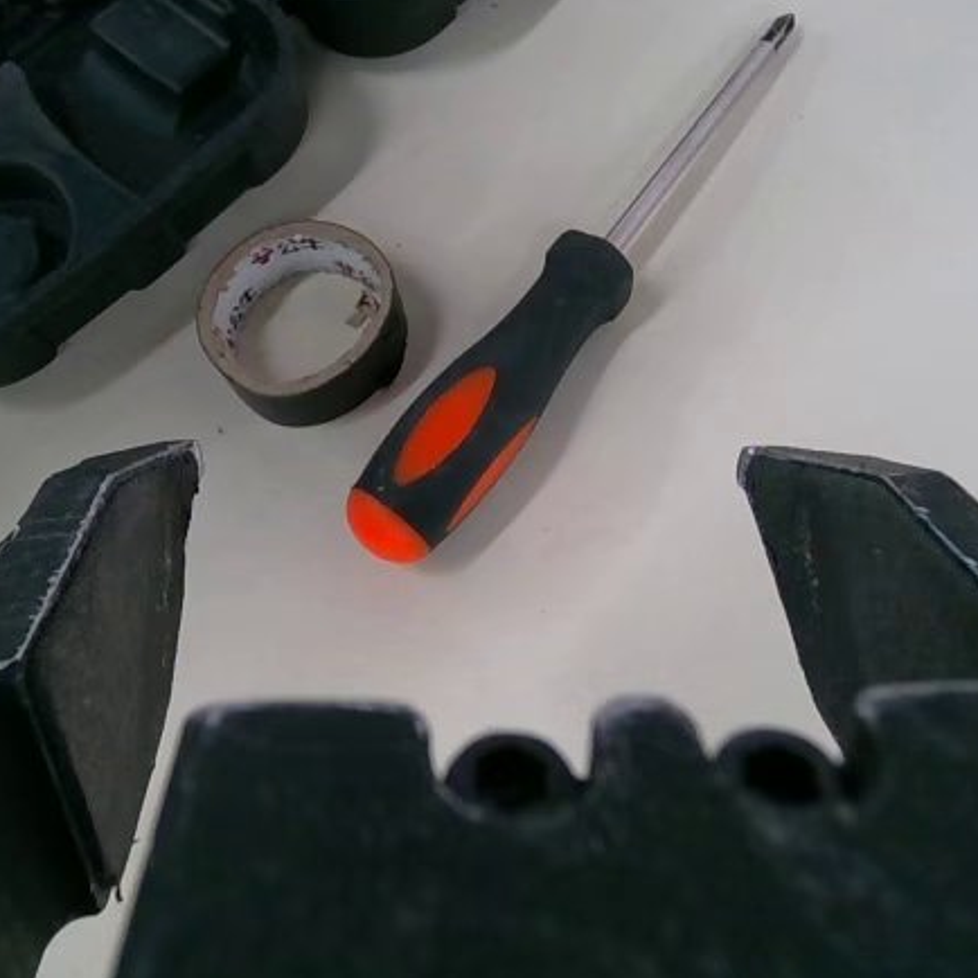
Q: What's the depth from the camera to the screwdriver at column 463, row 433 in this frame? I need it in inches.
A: 7.5
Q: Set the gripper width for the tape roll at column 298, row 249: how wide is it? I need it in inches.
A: 1.8
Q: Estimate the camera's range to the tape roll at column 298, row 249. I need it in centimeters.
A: 22.5
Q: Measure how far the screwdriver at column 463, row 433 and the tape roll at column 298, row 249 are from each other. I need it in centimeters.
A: 7.0
